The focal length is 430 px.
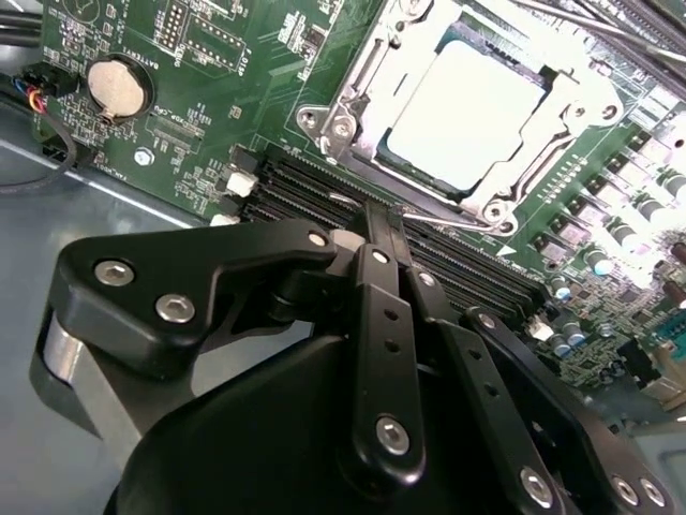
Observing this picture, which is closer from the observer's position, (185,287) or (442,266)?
(185,287)

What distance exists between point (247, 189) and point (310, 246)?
2.45 inches

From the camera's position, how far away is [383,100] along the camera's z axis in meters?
0.148

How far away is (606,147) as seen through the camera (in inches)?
6.29

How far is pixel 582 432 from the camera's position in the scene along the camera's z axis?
88mm

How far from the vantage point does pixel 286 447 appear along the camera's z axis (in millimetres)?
62

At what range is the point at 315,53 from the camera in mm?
147

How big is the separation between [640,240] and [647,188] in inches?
0.86

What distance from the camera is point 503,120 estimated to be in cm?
14.9

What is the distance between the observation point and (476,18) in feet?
0.441

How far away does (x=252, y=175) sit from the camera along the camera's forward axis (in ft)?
0.518

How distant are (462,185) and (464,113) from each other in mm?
28

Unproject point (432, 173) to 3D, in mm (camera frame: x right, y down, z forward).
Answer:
(34, -31, 161)

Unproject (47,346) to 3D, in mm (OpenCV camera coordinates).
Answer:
(-51, 16, 73)

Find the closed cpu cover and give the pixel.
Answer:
(541, 91)

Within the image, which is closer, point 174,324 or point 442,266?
point 174,324

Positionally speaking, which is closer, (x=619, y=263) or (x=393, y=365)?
(x=393, y=365)

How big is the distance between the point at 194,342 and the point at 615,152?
6.58 inches
